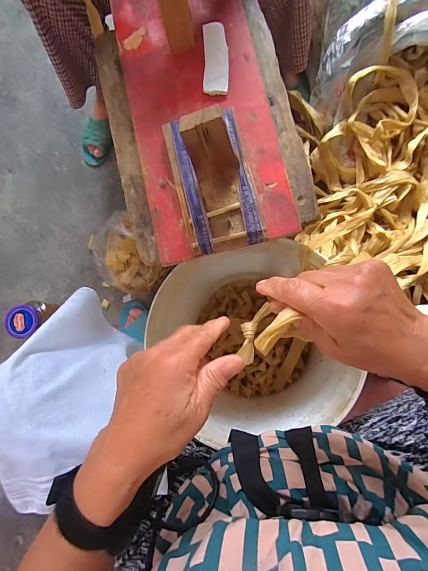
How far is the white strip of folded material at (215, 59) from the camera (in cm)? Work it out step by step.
Opposite edges: (215, 22), (216, 95)
Physical size ≈ 9.1 cm
Apparent size = √((216 − 215)² + (95 − 22)²) = 73 px
Focal length ≈ 310 px
Depth = focal length × physical size ÷ apparent size = 310 × 9.1 ÷ 73 = 38.6 cm
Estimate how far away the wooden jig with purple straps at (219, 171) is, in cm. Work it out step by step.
Opposite edges: (198, 111), (231, 248)
Physical size ≈ 14.7 cm
Apparent size = √((231 − 198)² + (248 − 111)²) = 141 px
Depth = focal length × physical size ÷ apparent size = 310 × 14.7 ÷ 141 = 32.3 cm
